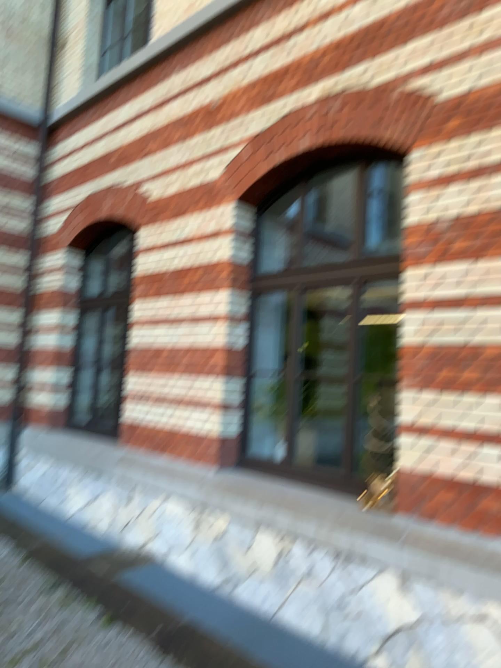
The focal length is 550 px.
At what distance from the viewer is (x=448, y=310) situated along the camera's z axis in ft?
10.9

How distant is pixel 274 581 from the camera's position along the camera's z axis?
3842 mm

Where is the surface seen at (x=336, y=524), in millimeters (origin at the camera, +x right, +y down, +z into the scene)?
(581, 1320, 3660)

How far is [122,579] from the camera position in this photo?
4.13m

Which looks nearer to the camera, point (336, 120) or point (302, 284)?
point (336, 120)

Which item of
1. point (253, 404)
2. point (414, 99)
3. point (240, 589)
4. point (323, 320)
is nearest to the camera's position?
point (414, 99)

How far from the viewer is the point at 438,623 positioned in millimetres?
3072

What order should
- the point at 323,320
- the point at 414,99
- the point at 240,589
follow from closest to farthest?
the point at 414,99 → the point at 240,589 → the point at 323,320

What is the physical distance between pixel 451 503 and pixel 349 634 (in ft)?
3.37

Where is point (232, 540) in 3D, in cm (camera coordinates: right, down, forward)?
(-13, 163, 420)

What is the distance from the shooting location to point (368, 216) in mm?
4109

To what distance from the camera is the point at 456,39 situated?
3.50 metres

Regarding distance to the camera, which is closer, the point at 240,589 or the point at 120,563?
the point at 240,589

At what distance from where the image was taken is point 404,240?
3.54 metres

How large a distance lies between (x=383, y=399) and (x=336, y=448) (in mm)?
621

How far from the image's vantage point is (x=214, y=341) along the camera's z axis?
4.89 meters

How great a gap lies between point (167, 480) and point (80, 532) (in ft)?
2.73

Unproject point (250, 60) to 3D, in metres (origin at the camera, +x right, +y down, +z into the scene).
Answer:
(0.01, -2.37, 4.88)

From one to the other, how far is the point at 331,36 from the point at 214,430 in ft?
11.0

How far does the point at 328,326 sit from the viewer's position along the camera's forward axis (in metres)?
4.25

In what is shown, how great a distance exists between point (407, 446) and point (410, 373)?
0.46m

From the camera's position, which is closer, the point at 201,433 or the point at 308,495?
the point at 308,495

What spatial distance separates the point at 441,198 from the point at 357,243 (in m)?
0.82
